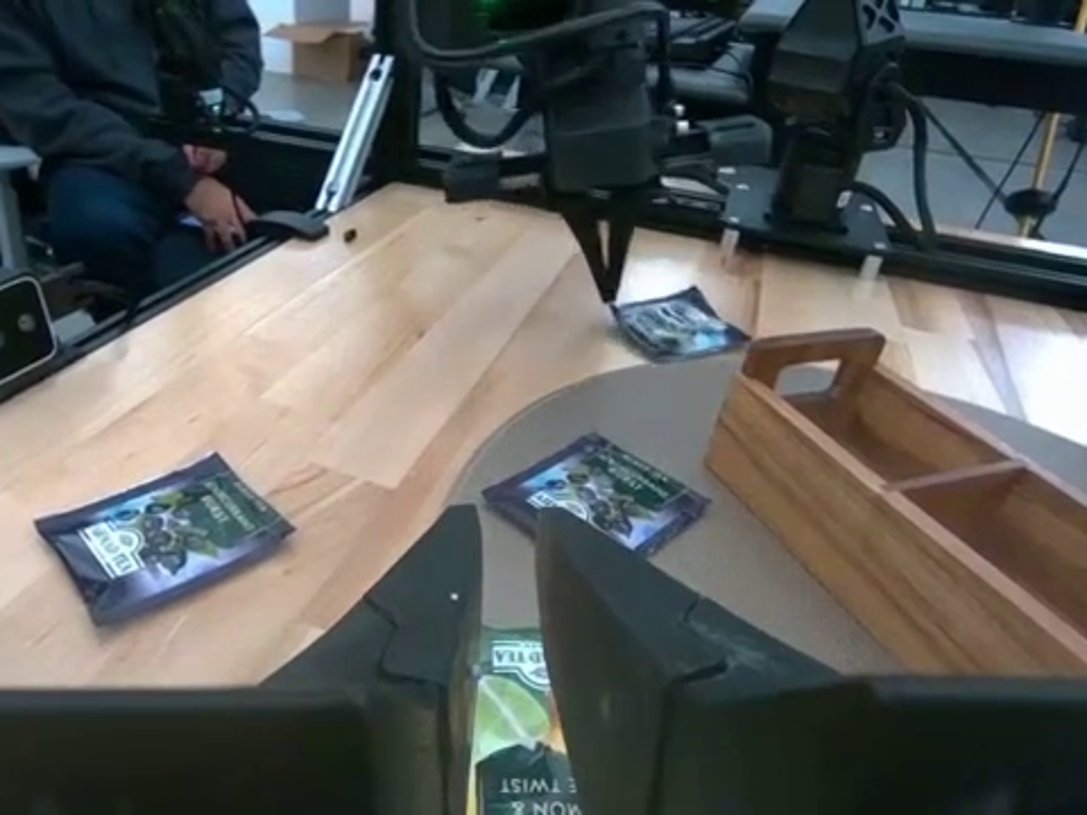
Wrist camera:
is the dark tea packet @ (148, 544) over 0.03 m wide Yes
Which is nearer to us in this shot, the dark tea packet @ (148, 544) or the wooden tray? wooden tray
